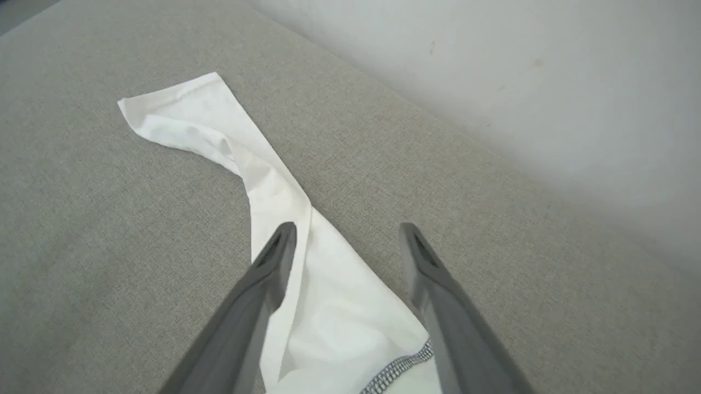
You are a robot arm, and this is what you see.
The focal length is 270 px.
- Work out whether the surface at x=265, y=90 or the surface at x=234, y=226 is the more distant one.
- the surface at x=265, y=90
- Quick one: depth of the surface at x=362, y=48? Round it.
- 43 centimetres
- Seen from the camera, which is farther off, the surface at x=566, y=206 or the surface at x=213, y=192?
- the surface at x=566, y=206
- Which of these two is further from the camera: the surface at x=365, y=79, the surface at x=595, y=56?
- the surface at x=365, y=79
